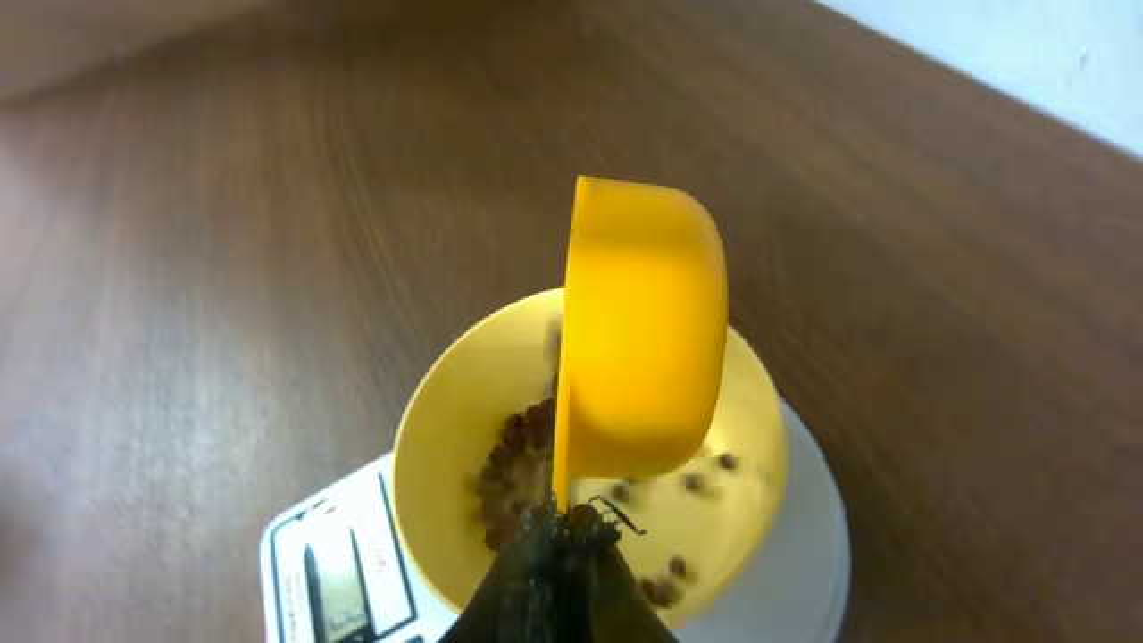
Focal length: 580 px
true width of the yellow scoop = 2.8 cm
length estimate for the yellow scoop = 5.4 cm
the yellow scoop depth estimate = 9.8 cm
